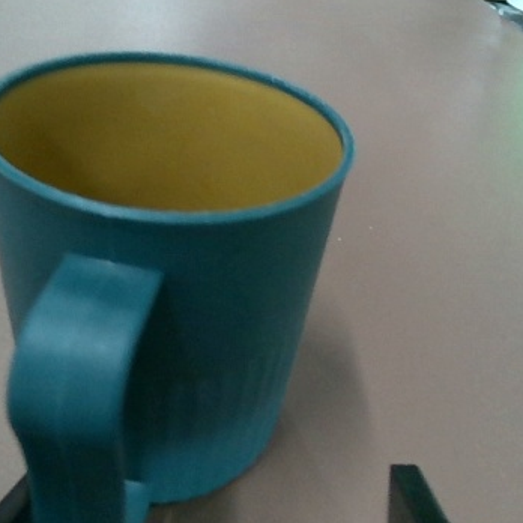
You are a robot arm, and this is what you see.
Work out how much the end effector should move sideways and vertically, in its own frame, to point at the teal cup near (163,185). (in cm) 2.0 centimetres left / 8.2 centimetres up
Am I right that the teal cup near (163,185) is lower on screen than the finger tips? no
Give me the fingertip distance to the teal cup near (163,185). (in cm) 8.6 centimetres
